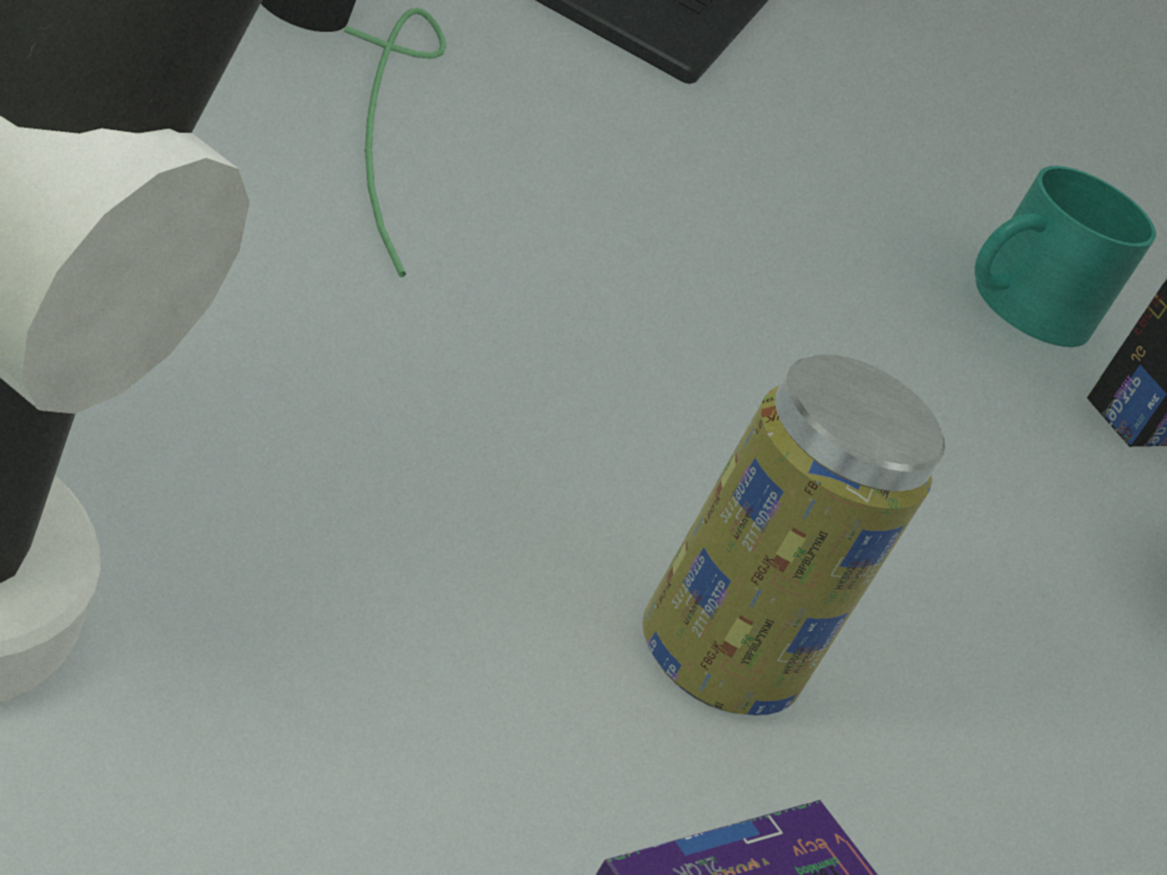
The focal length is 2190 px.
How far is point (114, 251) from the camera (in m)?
0.698
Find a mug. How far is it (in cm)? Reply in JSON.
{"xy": [1063, 257], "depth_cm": 134.9}
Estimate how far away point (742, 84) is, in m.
1.502
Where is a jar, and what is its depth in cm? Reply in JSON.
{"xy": [793, 534], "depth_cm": 91.7}
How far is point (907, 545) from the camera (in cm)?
114.3
